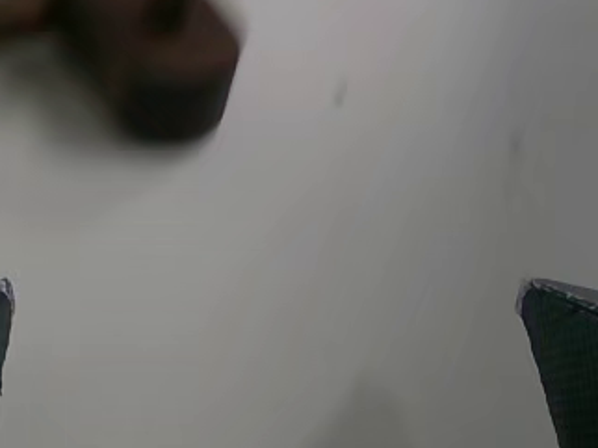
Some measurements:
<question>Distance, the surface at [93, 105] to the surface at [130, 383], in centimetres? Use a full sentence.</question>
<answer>The direct distance between the surface at [93, 105] and the surface at [130, 383] works out to 5.8 centimetres.</answer>
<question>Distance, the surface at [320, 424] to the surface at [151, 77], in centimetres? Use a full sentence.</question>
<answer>The direct distance between the surface at [320, 424] and the surface at [151, 77] works out to 6.4 centimetres.</answer>
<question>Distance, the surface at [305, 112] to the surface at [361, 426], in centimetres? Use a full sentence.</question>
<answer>The direct distance between the surface at [305, 112] and the surface at [361, 426] works out to 6.6 centimetres.</answer>
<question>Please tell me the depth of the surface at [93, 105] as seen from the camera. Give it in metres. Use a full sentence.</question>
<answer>The z-distance from the camera to the surface at [93, 105] is 0.138 metres.</answer>
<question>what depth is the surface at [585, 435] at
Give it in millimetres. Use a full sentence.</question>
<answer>Relative to the camera, the surface at [585, 435] sits at a depth of 89 millimetres.</answer>
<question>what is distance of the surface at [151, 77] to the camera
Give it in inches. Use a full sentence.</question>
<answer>Relative to the camera, the surface at [151, 77] sits at a depth of 4.9 inches.</answer>
